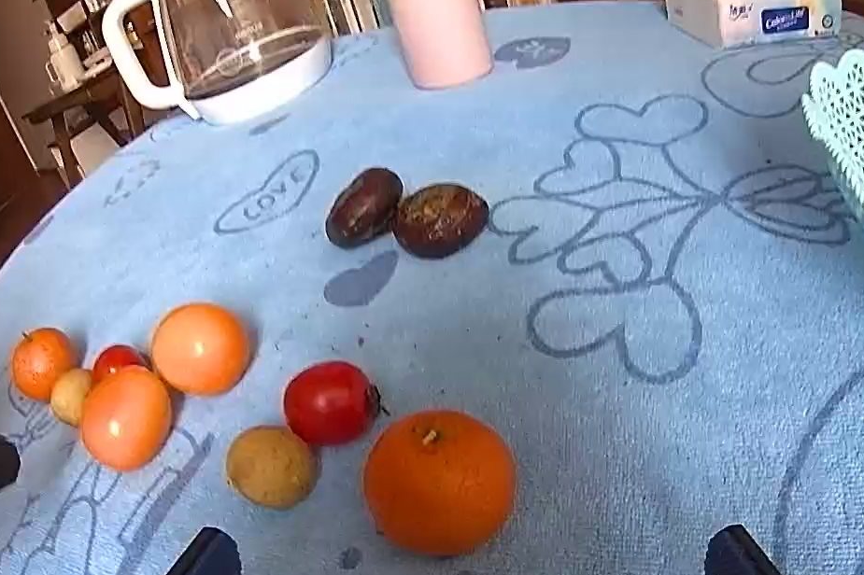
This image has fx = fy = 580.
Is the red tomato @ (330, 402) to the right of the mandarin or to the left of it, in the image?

right

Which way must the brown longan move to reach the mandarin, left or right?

left

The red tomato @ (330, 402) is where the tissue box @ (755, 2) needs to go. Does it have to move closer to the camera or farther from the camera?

closer

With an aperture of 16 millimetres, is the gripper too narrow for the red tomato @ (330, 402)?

yes

